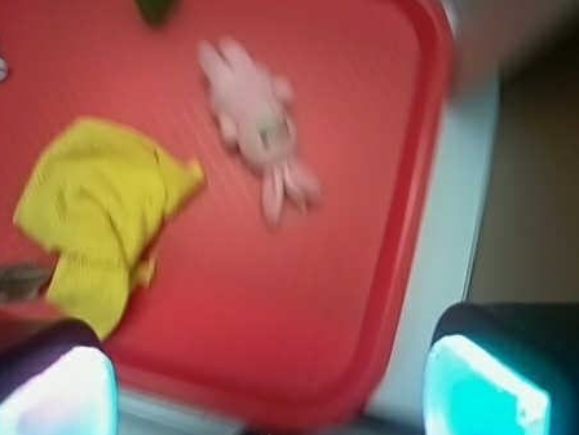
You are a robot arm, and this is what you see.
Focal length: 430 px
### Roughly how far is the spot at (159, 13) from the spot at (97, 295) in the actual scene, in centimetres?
About 18.7 centimeters.

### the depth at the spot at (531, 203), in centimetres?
25.9 centimeters, roughly.

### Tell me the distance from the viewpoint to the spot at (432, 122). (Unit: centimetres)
Looks like 29.1 centimeters.

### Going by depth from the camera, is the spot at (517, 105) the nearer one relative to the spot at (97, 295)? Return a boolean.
False

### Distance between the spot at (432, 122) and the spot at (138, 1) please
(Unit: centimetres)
Straight line: 20.9 centimeters.

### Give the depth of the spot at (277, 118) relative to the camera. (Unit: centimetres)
25.1 centimeters.

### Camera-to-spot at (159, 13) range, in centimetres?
Roughly 27.2 centimeters from the viewpoint.

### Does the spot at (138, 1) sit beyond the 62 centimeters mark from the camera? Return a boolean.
False

